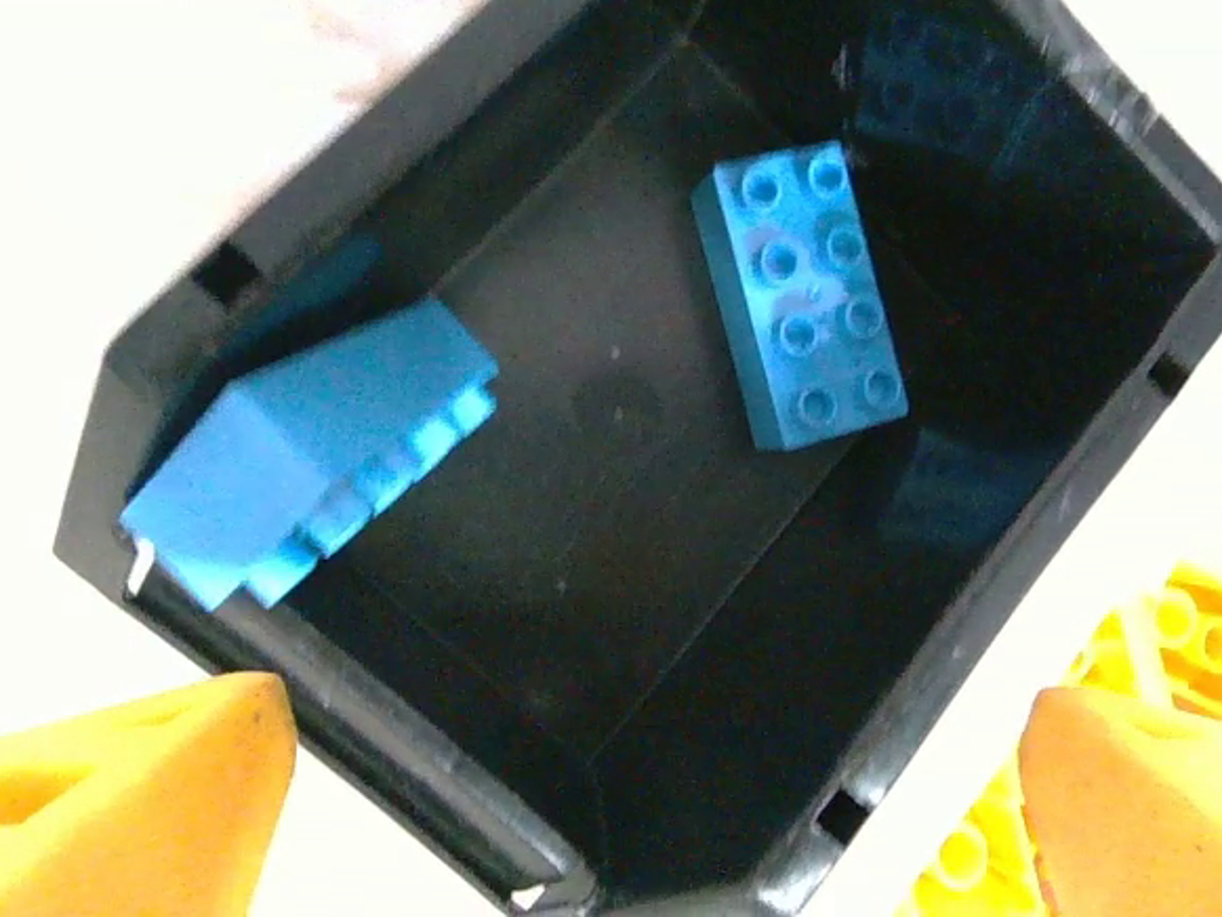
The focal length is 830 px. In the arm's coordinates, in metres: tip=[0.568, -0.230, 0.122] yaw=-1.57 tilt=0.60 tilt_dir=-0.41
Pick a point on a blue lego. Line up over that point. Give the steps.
Blue lego: pixel (781, 228)
Spot straight below the gripper: (546, 608)
Gap right in the picture ≈ 0.048 m
Gap up in the picture ≈ 0.085 m
Picture right, in the arm's axes = (cos(yaw), sin(yaw)) = (cos(-1.57), sin(-1.57)) = (0.001, -1.000)
Picture up, in the arm's axes = (-sin(yaw), cos(yaw)) = (1.000, 0.001)
Move = gap right × picture right + gap up × picture up = 0.048 × (0.001, -1.000) + 0.085 × (1.000, 0.001) = (0.085, -0.048) m
Goal = tip + move = (0.568, -0.230) + (0.085, -0.048) = (0.653, -0.278) m
Distance to move = √(0.085² + (-0.048)²) = 0.098 m
Already lined up (within 0.02 m)? 0.098 ≥ 0.02, so no
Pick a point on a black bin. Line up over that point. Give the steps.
Black bin: pixel (636, 655)
Spot straight below the gripper: (546, 608)
Gap right in the picture ≈ 0.021 m
Gap up in the picture ≈ -0.011 m
Picture right, in the arm's axes = (cos(yaw), sin(yaw)) = (cos(-1.57), sin(-1.57)) = (0.001, -1.000)
Picture up, in the arm's axes = (-sin(yaw), cos(yaw)) = (1.000, 0.001)
Move = gap right × picture right + gap up × picture up = 0.021 × (0.001, -1.000) + (-0.011) × (1.000, 0.001) = (-0.011, -0.021) m
Goal = tip + move = (0.568, -0.230) + (-0.011, -0.021) = (0.557, -0.251) m
Distance to move = √((-0.011)² + (-0.021)²) = 0.024 m
Already lined up (within 0.02 m)? 0.024 ≥ 0.02, so no
